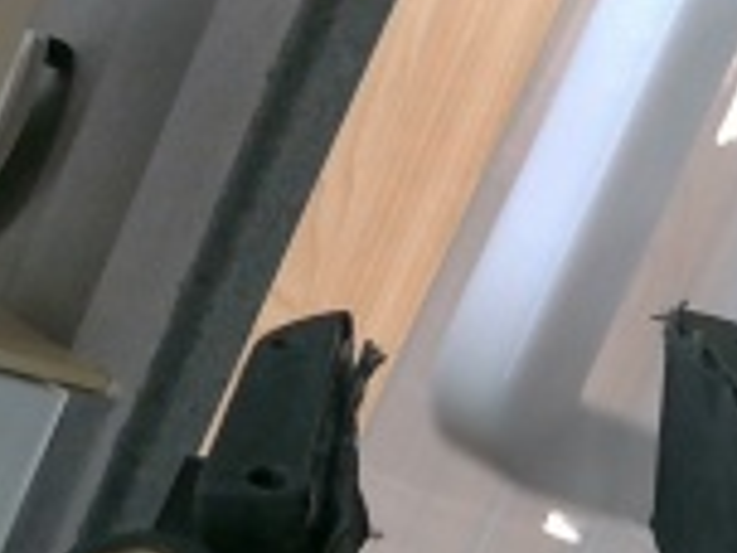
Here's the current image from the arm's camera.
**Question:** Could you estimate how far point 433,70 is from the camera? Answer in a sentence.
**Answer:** Point 433,70 lies at roughly 491 mm from the camera.

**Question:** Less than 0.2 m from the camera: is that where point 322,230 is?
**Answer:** No.

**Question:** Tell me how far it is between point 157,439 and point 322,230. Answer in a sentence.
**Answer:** Taking depth into account, point 157,439 and point 322,230 are 1038 mm apart.

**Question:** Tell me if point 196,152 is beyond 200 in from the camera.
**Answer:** No.

